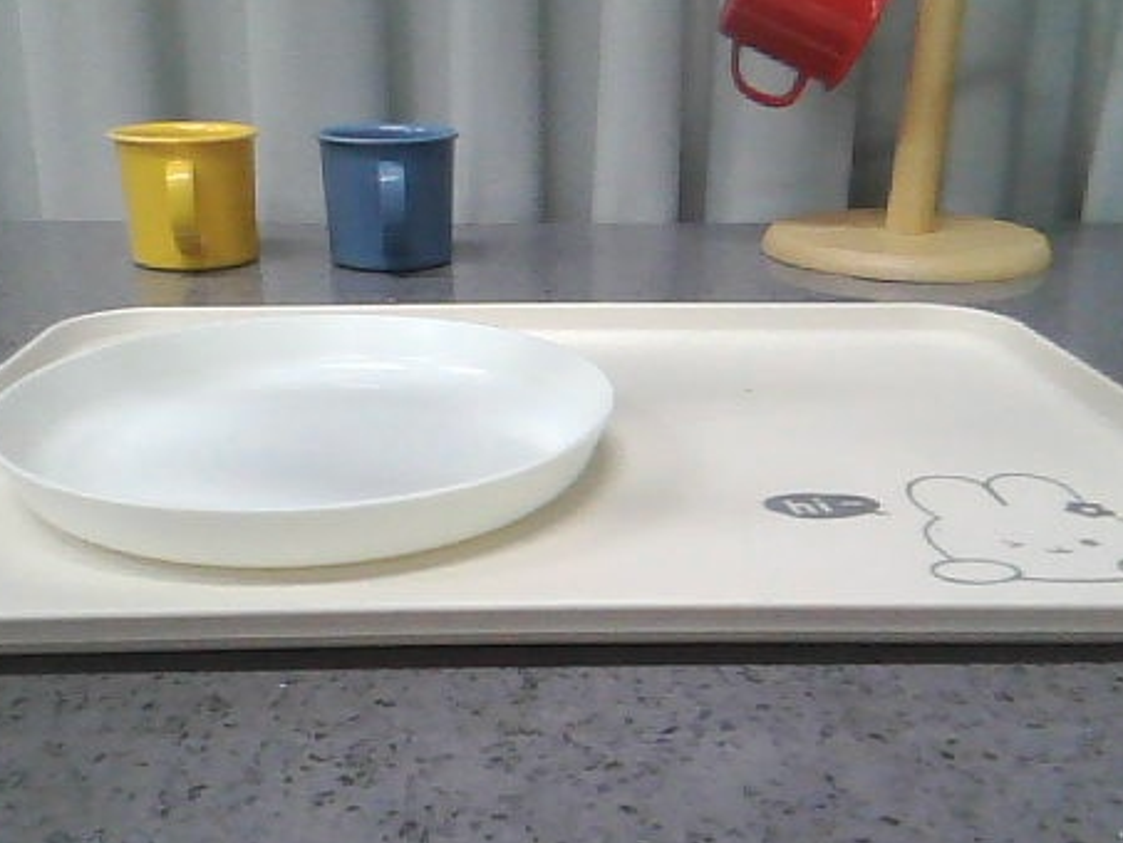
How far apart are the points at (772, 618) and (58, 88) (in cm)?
65.4
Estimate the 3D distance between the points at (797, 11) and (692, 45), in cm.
20.5
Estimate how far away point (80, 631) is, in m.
0.259
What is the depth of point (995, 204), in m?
0.780
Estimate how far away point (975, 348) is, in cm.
49.0
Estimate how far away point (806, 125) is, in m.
0.748
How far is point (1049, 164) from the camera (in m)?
0.806
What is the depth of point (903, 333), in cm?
50.2
